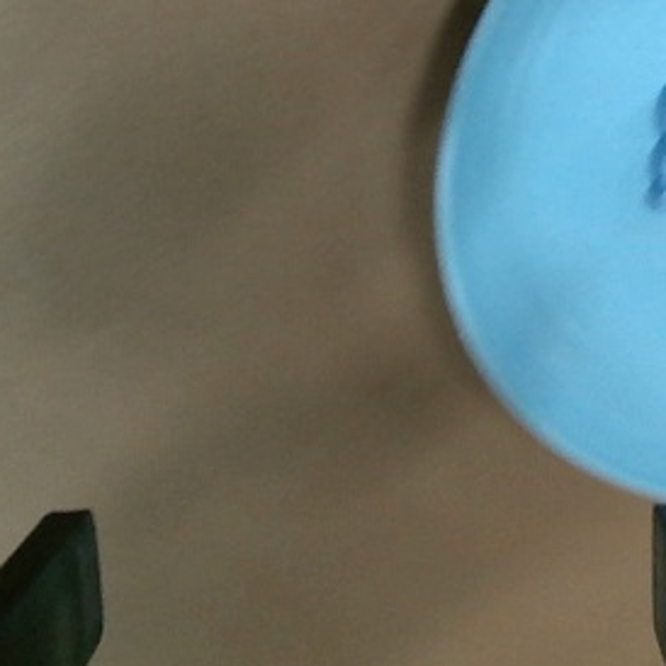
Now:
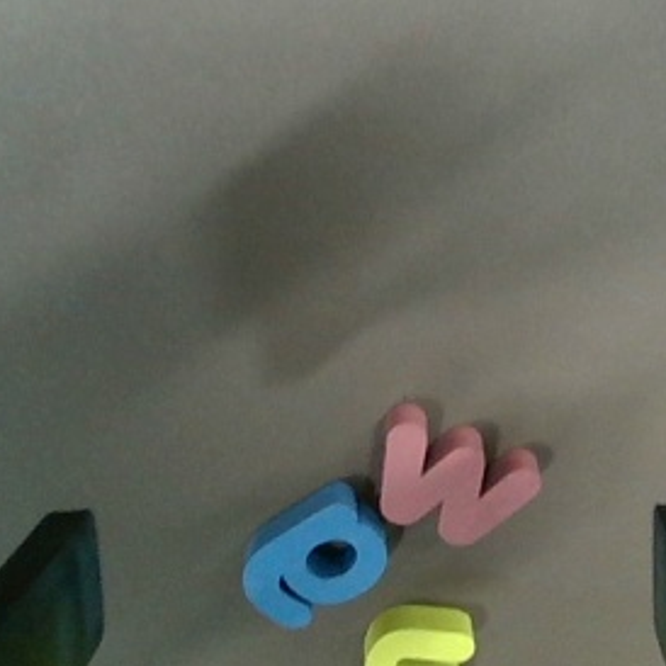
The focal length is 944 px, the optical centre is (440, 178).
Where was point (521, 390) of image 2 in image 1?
out of view
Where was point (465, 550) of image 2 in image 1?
out of view
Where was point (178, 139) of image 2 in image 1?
out of view
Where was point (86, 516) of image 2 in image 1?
on the gripper
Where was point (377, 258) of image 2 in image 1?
out of view
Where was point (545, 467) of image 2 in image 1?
out of view
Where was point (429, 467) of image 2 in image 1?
out of view
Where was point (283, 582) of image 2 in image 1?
out of view
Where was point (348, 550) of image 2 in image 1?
out of view
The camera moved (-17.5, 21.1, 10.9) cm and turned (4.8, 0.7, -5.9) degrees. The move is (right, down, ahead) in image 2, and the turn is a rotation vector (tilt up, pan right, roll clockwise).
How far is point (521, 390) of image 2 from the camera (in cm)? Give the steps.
In image 1: out of view, so can't triangulate
Estimated depth ≈ 20.1 cm
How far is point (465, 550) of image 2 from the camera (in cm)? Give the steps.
In image 1: out of view, so can't triangulate
Estimated depth ≈ 21.5 cm
